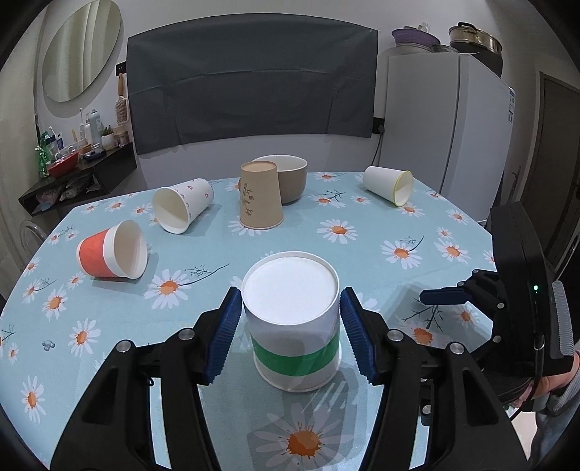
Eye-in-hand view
In this picture, how far from the camera is the daisy tablecloth seen at <363, 254>? Use a full sentence.
In camera coordinates, the daisy tablecloth seen at <363, 254> has a depth of 28.3 cm.

Is distance camera to the brown bowl seen at <288, 176> smaller than 21 cm? Write 1 for yes and 0 for no.
0

I need the depth offset of the fridge seen at <446, 119> relative to the brown cup seen at <259, 195>, please. Use a full sentence.
The extra depth of the fridge seen at <446, 119> over the brown cup seen at <259, 195> is 29.0 cm.

Give me the range from the camera to the point at <339, 80>. Use a full sentence.
The estimated depth of the point at <339, 80> from the camera is 82.3 cm.

Depth reading at the heart-print cup seen at <181, 209>? Use a full sentence.
The heart-print cup seen at <181, 209> sits 30.7 cm from the camera.

need distance the orange cup seen at <112, 250> to the point at <319, 54>
Use a full sentence.
Taking depth into account, the orange cup seen at <112, 250> and the point at <319, 54> are 103.4 cm apart.

